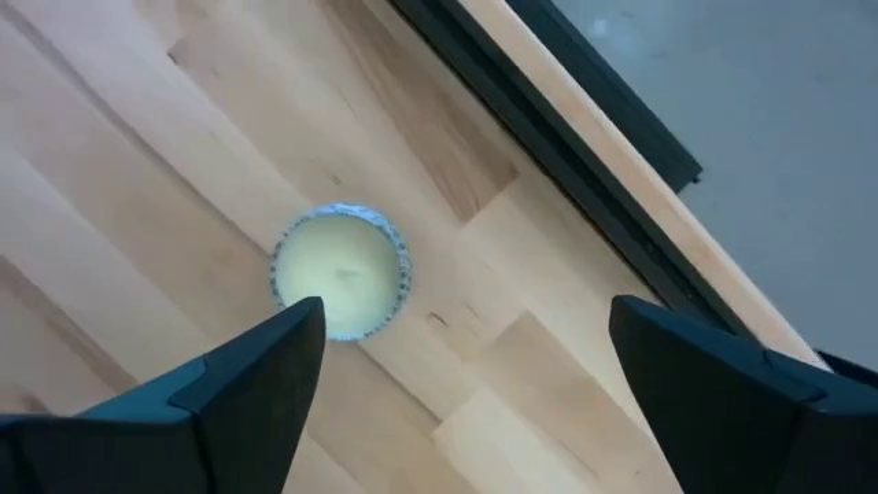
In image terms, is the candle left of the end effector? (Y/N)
Y.
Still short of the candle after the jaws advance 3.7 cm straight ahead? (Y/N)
Y.
